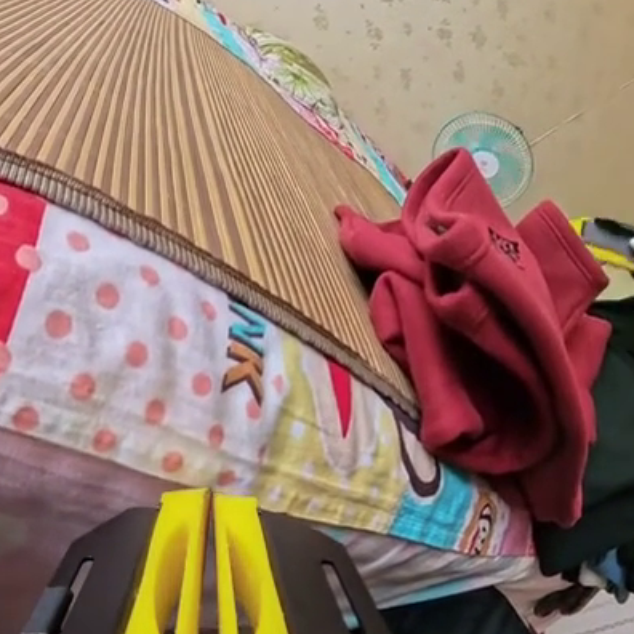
- Of the two, the spot at (x=325, y=364) and the spot at (x=353, y=194), which one is farther back?
- The spot at (x=353, y=194)
- Which sits further from the lens, the spot at (x=378, y=505) or the spot at (x=321, y=274)?
- The spot at (x=321, y=274)
- Report the depth value at the spot at (x=351, y=477). Report lengths in inches.
- 10.8 in
- Along the viewing direction, how far away is the spot at (x=490, y=402)? Report lengths in inches.
- 14.6 in
- camera to the spot at (x=396, y=554) distance pls
Report lengths in inches.
- 13.6 in
- Now find how far the spot at (x=325, y=364) is from the spot at (x=396, y=554). Report lengths in inches.
- 7.4 in
